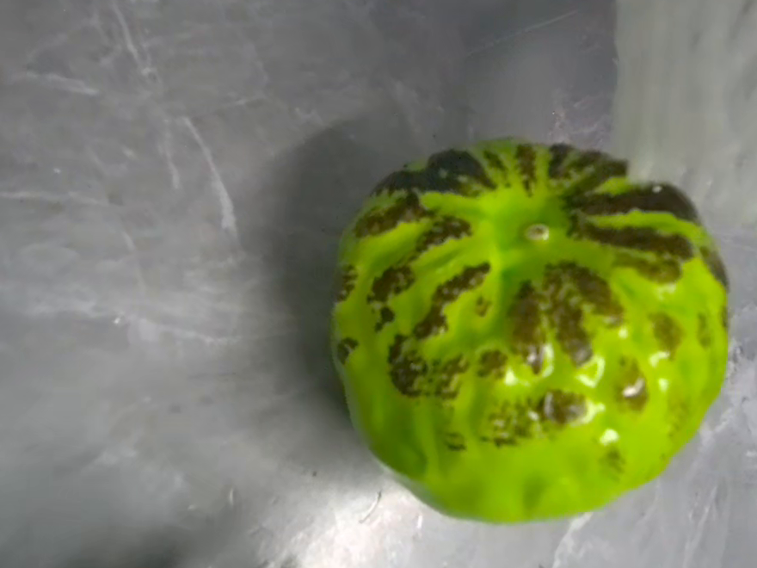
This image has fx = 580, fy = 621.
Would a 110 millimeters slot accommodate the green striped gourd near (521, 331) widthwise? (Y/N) Y
